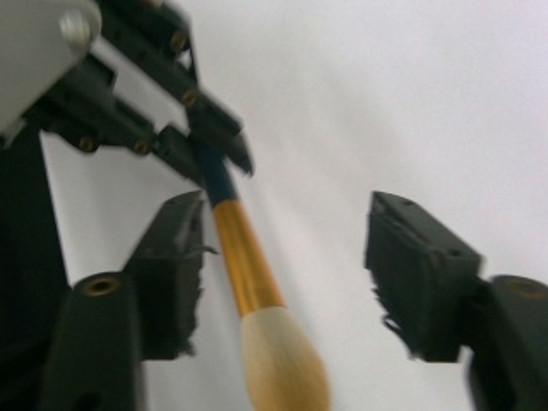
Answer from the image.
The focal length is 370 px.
What depth would a depth sensor at the camera report for the slim dark-handled makeup brush at pixel column 247, row 257 (millimeters)? A rough figure will do.
Answer:
Approximately 121 millimeters.
What's the distance to the surface at column 57, row 110 from the camera position (millimeters)? A rough figure will do.
Answer:
Approximately 140 millimeters.
Which one is less deep in the scene, the surface at column 110, row 112 or the surface at column 122, row 310?
Answer:
The surface at column 122, row 310.
The surface at column 182, row 24: less than 200 millimeters from camera?
Answer:
Yes.
What's the range from the camera to the surface at column 471, row 202 (millimeters)? A rough figure will do.
Answer:
Approximately 228 millimeters.
The surface at column 307, row 110: more than 600 millimeters from the lens or not?
Answer:
No.
What's the spatial distance between the surface at column 471, row 202 and the slim dark-handled makeup brush at pixel column 247, row 257 (millimeters)? A rough figure will do.
Answer:
Approximately 166 millimeters.
Tell me the distance between the surface at column 110, row 112 and the surface at column 122, row 310. (in millimeters) A rough figure will do.
Answer:
Approximately 108 millimeters.
